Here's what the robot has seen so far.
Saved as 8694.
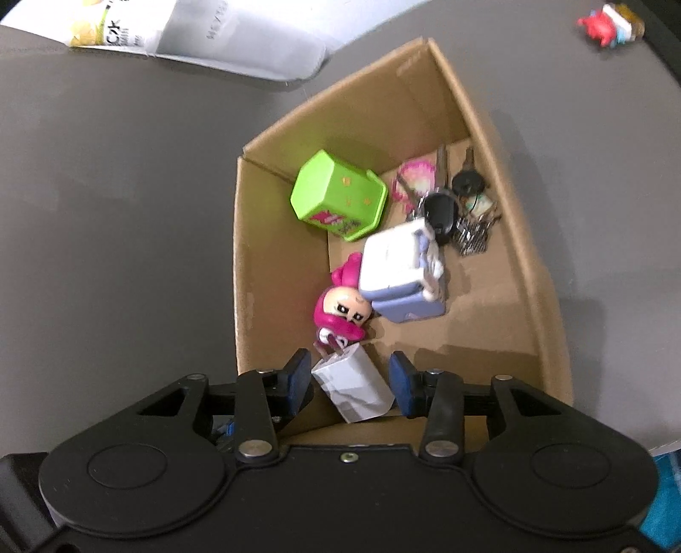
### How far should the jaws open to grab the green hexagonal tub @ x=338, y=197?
2.6 inches.

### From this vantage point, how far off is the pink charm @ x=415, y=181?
8.3 inches.

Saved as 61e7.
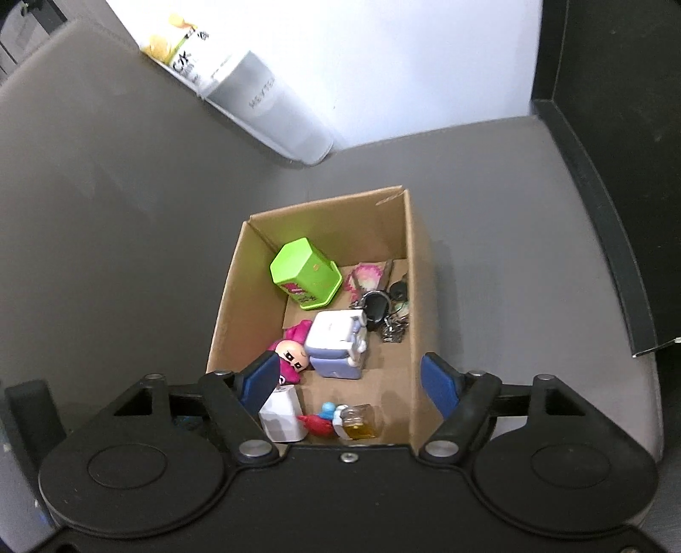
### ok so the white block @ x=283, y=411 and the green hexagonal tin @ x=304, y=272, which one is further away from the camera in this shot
The green hexagonal tin.

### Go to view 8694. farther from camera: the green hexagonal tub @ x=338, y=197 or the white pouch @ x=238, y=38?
The white pouch.

